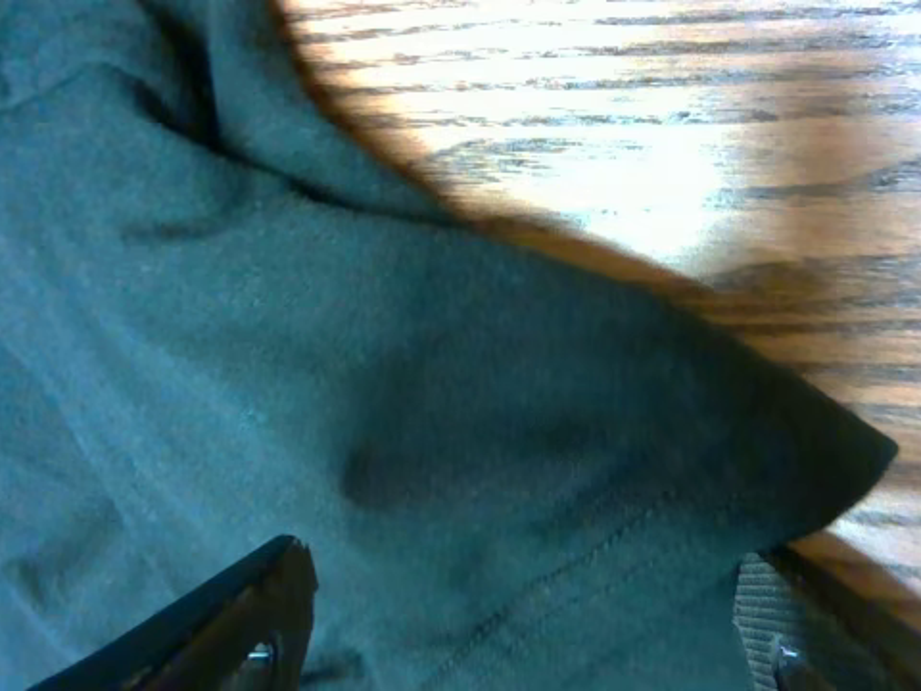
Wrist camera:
To be aimed dead at the dark cloth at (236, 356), I should move in my camera view up.
The dark cloth appears at a camera distance of 11.8 cm.
The dark cloth lies to the gripper's left.
